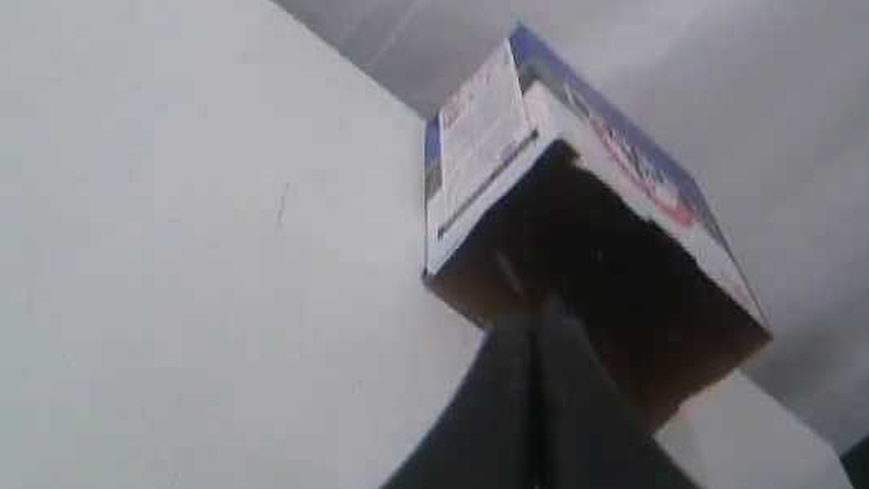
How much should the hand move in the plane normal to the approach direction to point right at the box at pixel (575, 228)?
right 3.5 cm and down 16.1 cm
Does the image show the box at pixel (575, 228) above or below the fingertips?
above
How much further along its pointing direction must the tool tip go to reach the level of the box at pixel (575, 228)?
about 39.1 cm
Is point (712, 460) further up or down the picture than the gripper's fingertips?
down
